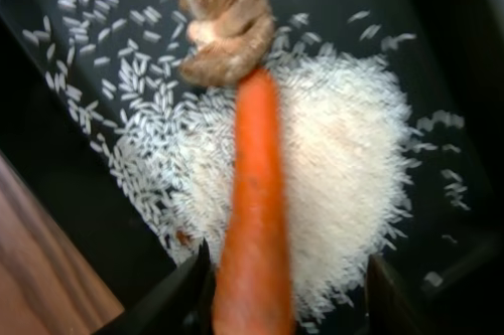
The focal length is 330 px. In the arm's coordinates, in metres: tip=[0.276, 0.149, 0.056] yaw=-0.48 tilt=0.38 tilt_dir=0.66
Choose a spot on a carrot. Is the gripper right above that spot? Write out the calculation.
Carrot: pixel (254, 204)
Spot straight below the gripper: (265, 207)
Offset right in the image ≈ -0.008 m
Offset up in the image ≈ 0.011 m
Image right, in the arm's axes = (cos(yaw), sin(yaw)) = (cos(-0.48), sin(-0.48)) = (0.887, -0.462)
Image up, in the arm's axes = (-sin(yaw), cos(yaw)) = (0.462, 0.887)
Move = offset right · image right + offset up · image up = -0.008 · (0.887, -0.462) + 0.011 · (0.462, 0.887) = (-0.002, 0.013) m
Target = tip + move = (0.276, 0.149) + (-0.002, 0.013) = (0.274, 0.162) m
Length of the move = √((-0.002)² + 0.013²) = 0.013 m
Lined up (within 0.02 m)? 0.013 < 0.02, so yes
